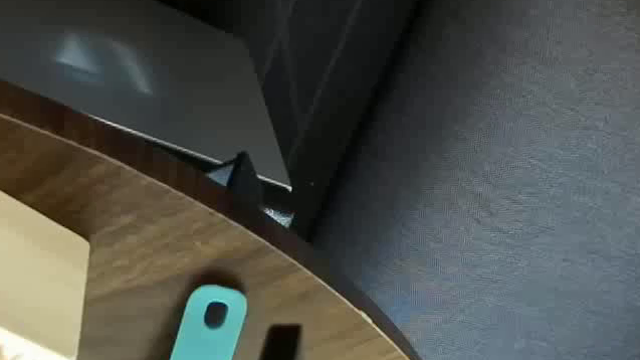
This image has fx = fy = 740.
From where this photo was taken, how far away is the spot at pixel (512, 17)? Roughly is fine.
101cm or so.
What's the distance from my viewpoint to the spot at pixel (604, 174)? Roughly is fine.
Close to 109cm.
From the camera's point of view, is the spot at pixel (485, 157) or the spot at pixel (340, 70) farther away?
The more distant is the spot at pixel (340, 70).
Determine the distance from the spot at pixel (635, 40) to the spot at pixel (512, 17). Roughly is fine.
~17cm
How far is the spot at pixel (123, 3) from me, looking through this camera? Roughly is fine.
I'd estimate 114cm.
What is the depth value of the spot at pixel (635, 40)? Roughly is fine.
The spot at pixel (635, 40) sits about 100cm away.
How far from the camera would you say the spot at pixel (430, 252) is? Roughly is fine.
Around 112cm.
